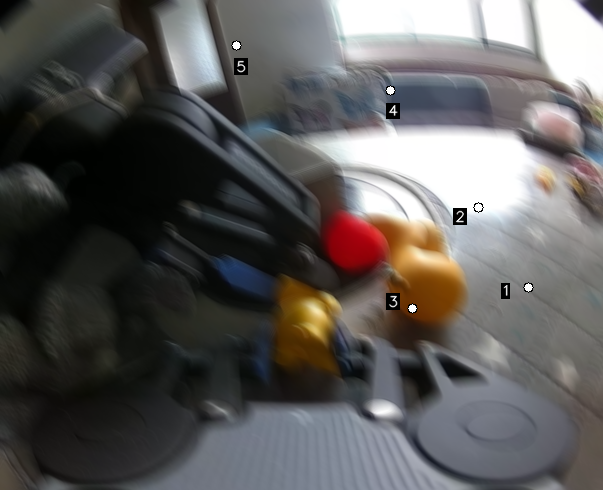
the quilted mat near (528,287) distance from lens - 0.16 m.
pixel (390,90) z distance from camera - 1.46 m.
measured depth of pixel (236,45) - 1.50 m.
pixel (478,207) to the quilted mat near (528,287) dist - 0.12 m.
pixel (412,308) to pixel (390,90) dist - 1.78 m.
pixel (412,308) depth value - 0.15 m.
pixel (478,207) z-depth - 0.25 m.
